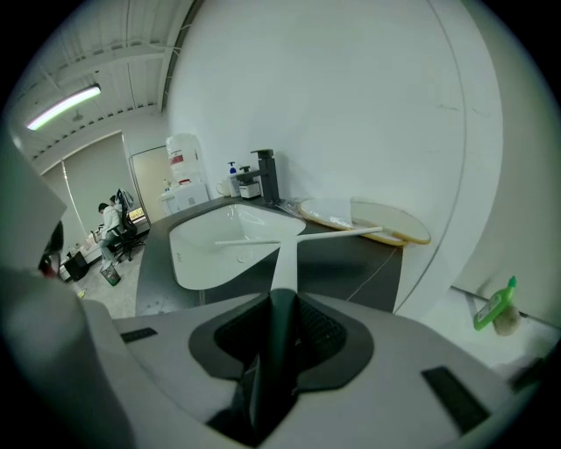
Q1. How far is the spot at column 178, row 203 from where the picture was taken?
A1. Approximately 1.04 m

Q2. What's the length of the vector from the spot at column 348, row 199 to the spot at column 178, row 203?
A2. Approximately 1.35 m

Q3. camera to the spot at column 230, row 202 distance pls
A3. Approximately 0.61 m

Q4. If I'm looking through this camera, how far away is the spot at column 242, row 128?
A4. Approximately 0.51 m

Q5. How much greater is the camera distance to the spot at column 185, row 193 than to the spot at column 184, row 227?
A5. Approximately 0.58 m

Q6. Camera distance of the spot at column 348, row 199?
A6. Approximately 0.33 m

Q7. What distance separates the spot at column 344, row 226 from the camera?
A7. Approximately 0.26 m

